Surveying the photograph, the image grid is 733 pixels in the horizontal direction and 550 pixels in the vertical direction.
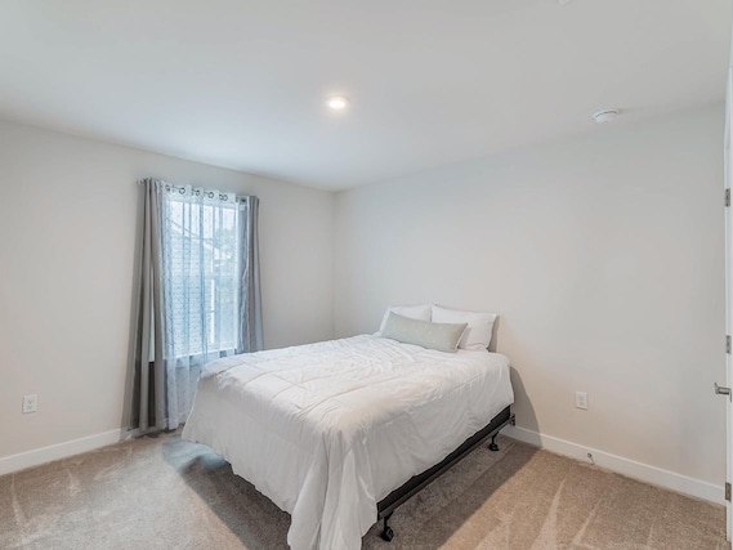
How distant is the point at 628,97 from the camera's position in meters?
2.12

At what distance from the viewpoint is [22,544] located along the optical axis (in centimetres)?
175

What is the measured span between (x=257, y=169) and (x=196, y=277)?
1.20m

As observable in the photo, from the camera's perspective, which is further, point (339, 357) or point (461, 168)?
point (461, 168)

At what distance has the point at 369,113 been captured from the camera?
2.36 m

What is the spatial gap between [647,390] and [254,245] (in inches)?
133

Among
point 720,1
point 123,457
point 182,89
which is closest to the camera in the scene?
point 720,1

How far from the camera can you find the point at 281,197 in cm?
402

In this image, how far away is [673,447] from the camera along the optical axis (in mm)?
2328

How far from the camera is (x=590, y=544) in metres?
1.83

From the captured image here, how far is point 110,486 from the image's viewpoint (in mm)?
2247

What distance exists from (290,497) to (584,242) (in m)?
2.51

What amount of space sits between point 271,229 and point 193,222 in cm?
85

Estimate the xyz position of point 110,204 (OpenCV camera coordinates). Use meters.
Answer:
(-2.03, -0.56, 2.84)

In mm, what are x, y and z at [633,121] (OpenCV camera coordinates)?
(1773, -1021, 2450)

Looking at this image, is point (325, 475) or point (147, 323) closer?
point (325, 475)

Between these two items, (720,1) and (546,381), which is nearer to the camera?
(720,1)

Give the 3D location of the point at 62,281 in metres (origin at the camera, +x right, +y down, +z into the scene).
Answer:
(-2.23, 0.05, 2.62)

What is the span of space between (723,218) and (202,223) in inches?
148

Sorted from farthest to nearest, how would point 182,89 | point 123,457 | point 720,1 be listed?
point 123,457 > point 182,89 > point 720,1

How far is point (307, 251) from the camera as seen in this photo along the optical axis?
4293 millimetres

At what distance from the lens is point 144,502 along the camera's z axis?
2.08m

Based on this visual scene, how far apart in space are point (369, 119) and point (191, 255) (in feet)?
6.53
